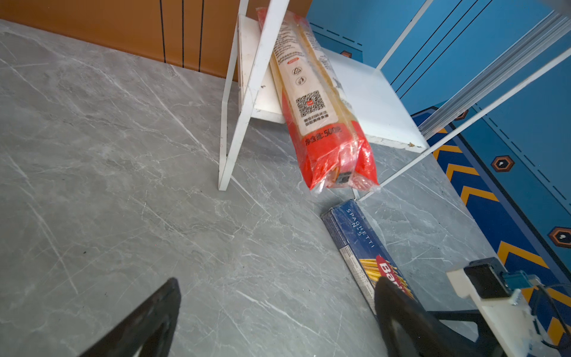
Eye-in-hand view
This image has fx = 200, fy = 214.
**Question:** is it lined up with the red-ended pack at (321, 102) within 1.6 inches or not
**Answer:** no

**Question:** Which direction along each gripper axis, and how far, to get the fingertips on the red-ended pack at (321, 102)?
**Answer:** 1.7 inches to the right / 2.4 inches up / 5.2 inches forward

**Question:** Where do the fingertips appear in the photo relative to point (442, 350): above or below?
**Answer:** above

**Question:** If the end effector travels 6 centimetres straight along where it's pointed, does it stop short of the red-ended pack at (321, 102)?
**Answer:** yes

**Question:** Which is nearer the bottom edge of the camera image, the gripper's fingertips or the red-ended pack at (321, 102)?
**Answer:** the gripper's fingertips

